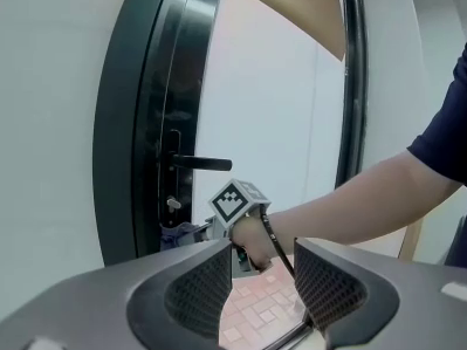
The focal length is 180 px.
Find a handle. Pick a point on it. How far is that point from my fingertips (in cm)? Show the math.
Where the fingertips would meet: at (271, 239), depth ~ 11.0 cm
Handle: at (198, 164), depth ~ 31.2 cm
Forward = object depth - fingertip depth = 31.2 - 11.0 = 20.2 cm
Right of the fingertips ~ -11.9 cm
Down from the fingertips ~ -4.3 cm
Distance = sqrt(forward**2 + right**2 + down**2) = sqrt(20.2**2 + (-11.9)**2 + (-4.3)**2) = 23.8 cm
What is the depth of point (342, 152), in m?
0.801
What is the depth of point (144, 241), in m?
0.288
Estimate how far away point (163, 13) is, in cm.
24.4
